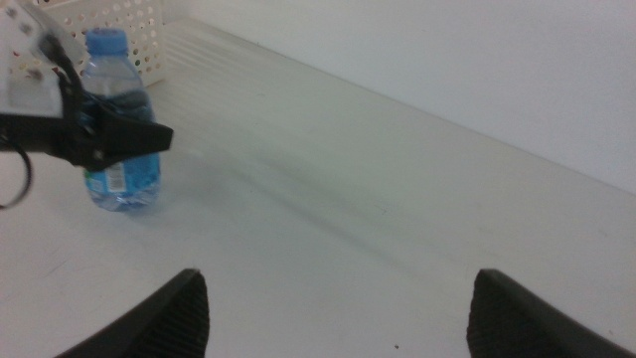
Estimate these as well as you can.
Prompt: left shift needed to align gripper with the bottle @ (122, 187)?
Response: yes

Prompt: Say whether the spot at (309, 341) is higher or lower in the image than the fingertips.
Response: lower

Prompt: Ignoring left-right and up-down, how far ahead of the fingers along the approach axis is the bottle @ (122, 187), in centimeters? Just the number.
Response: 28.0

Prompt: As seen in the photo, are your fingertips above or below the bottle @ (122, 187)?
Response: below

